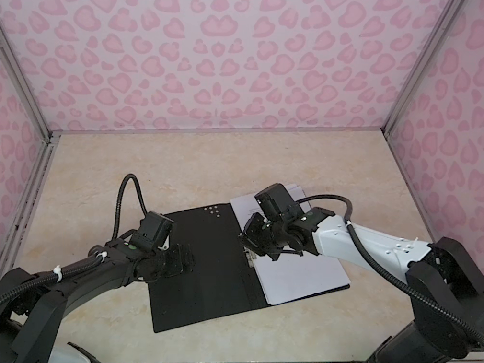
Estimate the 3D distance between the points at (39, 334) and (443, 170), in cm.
107.1
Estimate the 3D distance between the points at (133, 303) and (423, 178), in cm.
92.5
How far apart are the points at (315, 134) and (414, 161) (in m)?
0.316
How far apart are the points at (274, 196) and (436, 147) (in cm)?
64.3
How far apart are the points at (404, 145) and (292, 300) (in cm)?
69.4
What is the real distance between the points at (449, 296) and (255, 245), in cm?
39.7
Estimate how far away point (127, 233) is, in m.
0.724
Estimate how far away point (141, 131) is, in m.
1.256
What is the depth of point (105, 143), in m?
1.219
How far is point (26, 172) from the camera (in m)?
1.168
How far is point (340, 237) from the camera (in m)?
0.588
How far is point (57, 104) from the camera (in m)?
1.186
